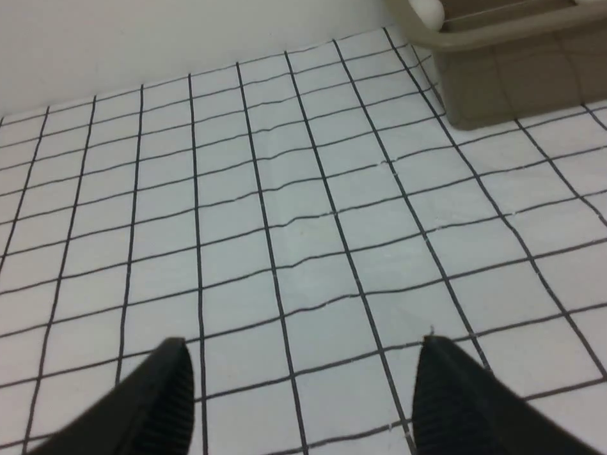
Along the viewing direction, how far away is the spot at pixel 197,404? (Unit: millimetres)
297mm

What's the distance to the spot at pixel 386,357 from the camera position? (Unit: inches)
11.7in

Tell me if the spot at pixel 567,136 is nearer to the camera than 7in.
no

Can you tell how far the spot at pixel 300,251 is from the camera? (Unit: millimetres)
366mm

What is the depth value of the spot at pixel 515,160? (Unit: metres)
0.394m

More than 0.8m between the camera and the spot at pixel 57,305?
no

